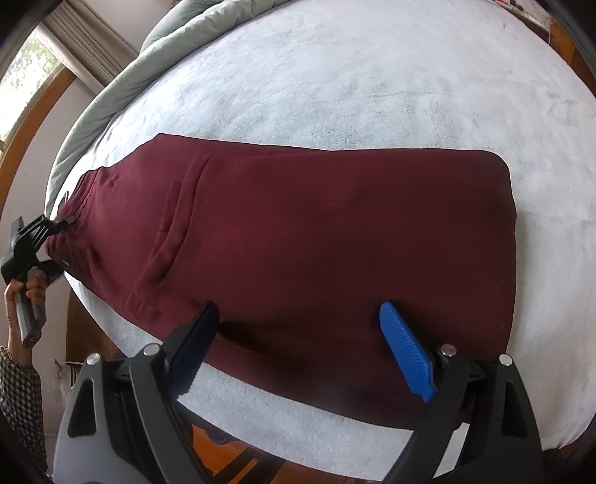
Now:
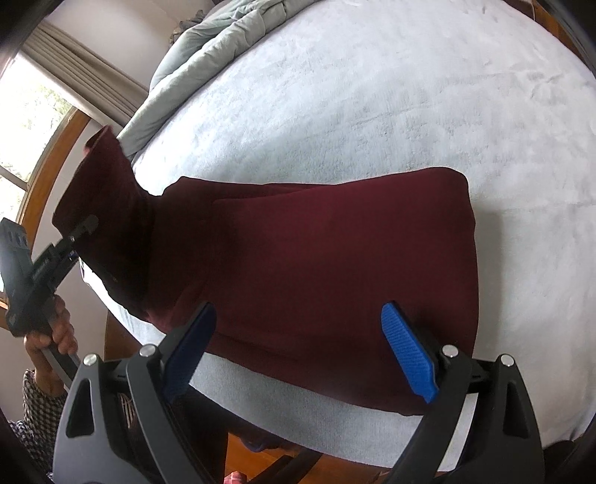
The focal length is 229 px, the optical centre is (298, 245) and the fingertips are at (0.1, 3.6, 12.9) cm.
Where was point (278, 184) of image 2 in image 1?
[280, 147]
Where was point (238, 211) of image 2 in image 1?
[228, 171]
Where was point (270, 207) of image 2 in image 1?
[274, 168]
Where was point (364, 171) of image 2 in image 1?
[383, 145]
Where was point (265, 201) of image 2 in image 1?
[267, 161]
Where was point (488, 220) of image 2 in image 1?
[519, 218]
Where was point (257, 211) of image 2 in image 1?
[255, 172]
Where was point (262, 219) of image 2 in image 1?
[261, 182]
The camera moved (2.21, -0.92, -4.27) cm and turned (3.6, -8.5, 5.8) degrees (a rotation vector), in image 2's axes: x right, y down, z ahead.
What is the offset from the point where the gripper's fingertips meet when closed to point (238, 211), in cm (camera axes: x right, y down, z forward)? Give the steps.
Same point in image 1: (228, 171)
Lens distortion: too large to triangulate
Depth ≈ 20.4 cm
Right of the camera ≈ -5.4 cm
Down from the camera ≈ -3.2 cm
From the fingertips = (right, down, depth) - fingertips = (-5.4, -3.2, 20.4) - (0.1, 3.6, 12.9) = (-5.5, -6.8, 7.5) cm
Between the fingers? no
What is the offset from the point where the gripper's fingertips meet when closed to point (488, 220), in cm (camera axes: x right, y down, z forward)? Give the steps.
Same point in image 1: (519, 218)
Lens distortion: too large to triangulate
Depth ≈ 13.6 cm
Right of the camera ≈ 15.4 cm
Down from the camera ≈ -2.0 cm
From the fingertips = (right, down, depth) - fingertips = (15.4, -2.0, 13.6) - (0.1, 3.6, 12.9) = (15.3, -5.6, 0.7) cm
Between the fingers? no
